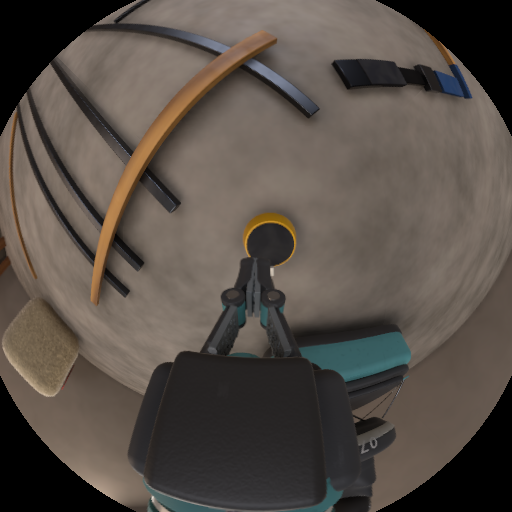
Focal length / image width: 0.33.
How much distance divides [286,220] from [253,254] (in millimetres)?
66

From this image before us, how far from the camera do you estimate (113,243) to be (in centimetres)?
24.3

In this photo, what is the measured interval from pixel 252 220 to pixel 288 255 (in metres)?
0.070

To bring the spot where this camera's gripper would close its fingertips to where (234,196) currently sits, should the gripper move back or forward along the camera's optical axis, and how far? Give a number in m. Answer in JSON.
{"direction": "forward", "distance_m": 0.089}

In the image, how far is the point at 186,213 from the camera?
237 millimetres

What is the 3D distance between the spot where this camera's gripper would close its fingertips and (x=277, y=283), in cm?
16.7

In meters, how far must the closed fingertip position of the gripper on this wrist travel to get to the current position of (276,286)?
0.171

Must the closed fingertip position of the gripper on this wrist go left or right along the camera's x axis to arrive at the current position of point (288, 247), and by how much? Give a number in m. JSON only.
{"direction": "right", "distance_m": 0.046}

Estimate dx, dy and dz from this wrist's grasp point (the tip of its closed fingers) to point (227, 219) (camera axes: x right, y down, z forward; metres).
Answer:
(-0.040, -0.071, 0.106)

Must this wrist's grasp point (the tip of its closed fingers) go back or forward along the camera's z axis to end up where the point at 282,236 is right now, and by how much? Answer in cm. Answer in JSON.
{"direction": "forward", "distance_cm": 8.9}

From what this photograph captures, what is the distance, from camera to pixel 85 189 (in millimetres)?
203

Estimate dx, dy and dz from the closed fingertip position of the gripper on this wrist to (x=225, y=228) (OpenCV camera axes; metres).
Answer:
(-0.044, -0.059, 0.113)

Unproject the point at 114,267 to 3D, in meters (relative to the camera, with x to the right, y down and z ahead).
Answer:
(-0.322, 0.026, 0.293)

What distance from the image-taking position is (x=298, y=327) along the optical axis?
0.357 meters

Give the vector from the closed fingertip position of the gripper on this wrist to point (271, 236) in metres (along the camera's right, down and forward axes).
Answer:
(0.021, -0.044, 0.089)

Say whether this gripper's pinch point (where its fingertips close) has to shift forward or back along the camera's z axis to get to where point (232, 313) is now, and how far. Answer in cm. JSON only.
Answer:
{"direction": "back", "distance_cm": 4.8}

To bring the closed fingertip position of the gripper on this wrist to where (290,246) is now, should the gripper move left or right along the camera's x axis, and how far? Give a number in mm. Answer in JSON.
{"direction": "right", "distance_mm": 48}

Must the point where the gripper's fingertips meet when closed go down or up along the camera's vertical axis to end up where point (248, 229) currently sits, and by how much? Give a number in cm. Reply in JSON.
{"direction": "up", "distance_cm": 5.4}

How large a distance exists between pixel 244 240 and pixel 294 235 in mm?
69

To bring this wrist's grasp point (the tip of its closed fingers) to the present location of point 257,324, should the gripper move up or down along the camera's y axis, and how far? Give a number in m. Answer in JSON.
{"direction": "down", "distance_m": 0.132}
